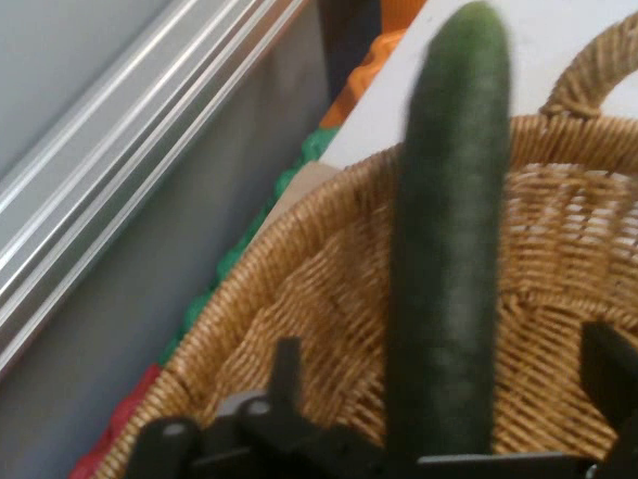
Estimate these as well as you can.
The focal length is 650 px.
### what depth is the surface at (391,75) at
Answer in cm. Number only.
44.3

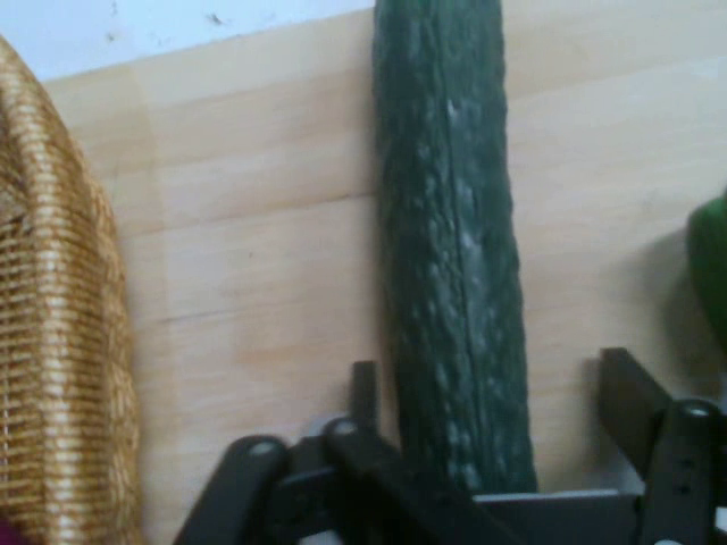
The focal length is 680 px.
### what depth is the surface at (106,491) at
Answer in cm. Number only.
16.5

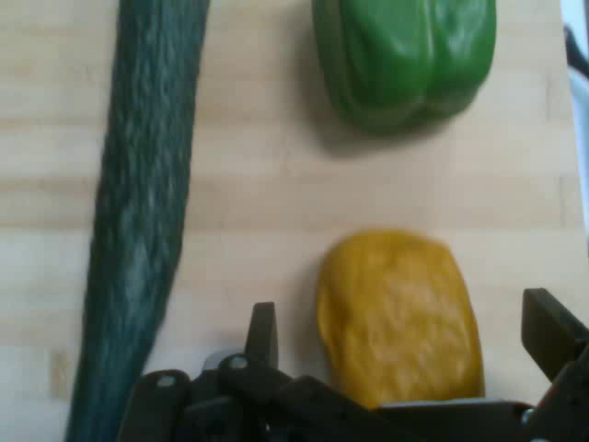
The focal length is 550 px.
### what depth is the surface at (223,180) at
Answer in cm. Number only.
23.9

